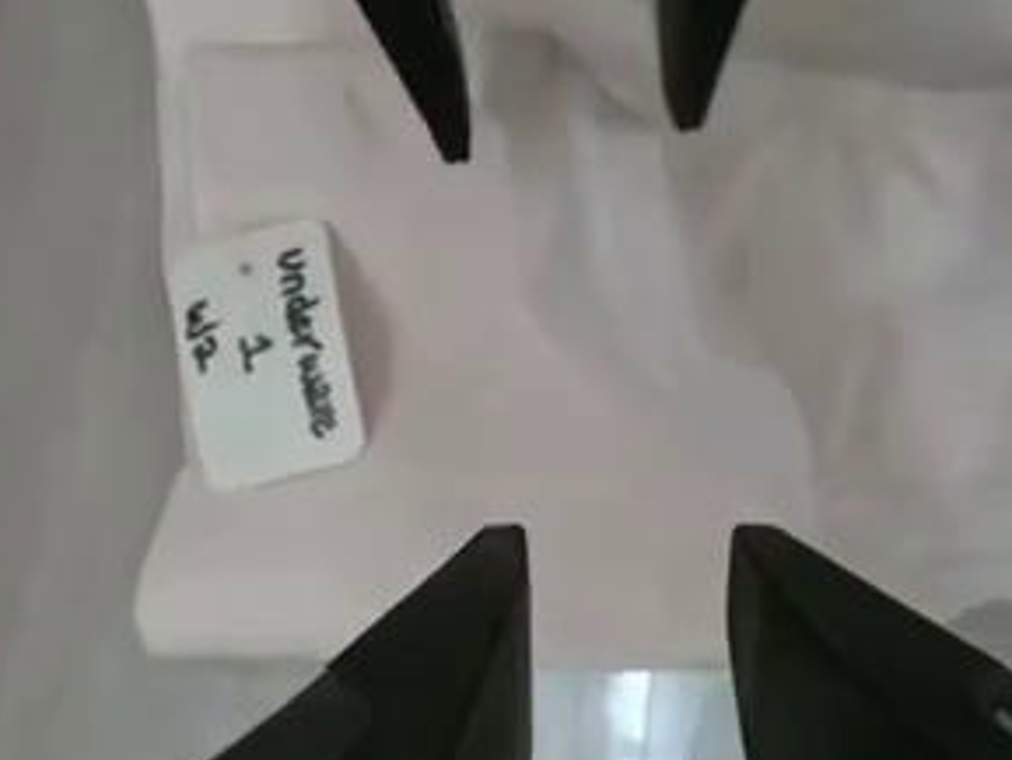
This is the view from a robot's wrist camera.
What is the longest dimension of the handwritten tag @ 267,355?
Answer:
close to 4.8cm
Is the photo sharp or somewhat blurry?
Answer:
Somewhat blurry
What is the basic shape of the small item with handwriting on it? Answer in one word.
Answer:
Rectangular
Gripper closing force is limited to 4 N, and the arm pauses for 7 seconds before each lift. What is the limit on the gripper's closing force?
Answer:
4 N
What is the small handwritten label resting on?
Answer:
The label is resting on pale, fabric-like material.
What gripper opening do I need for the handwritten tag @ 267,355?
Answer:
I'd estimate 3.3cm.
